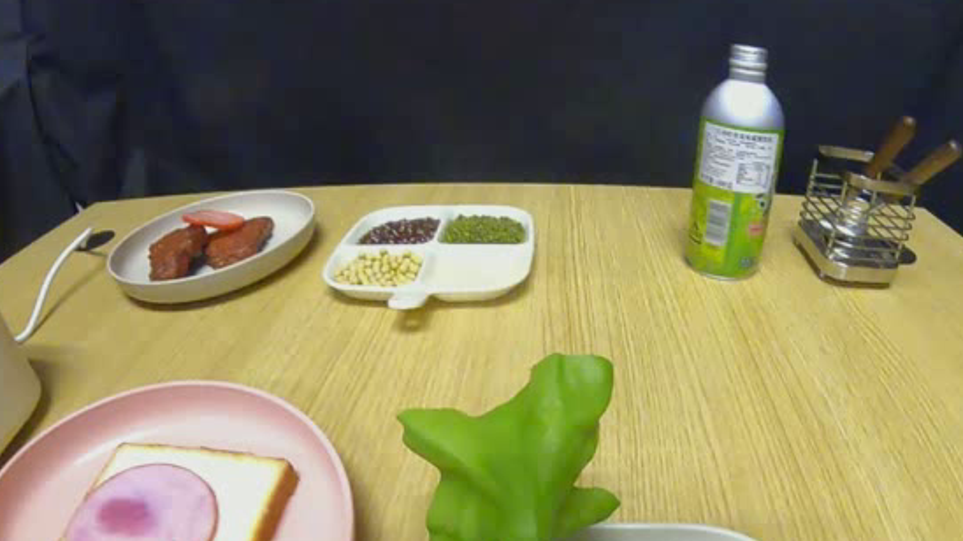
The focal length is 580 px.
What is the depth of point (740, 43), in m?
0.593
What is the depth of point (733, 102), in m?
0.376
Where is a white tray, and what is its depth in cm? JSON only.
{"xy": [466, 274], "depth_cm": 45.0}
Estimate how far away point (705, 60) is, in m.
0.615
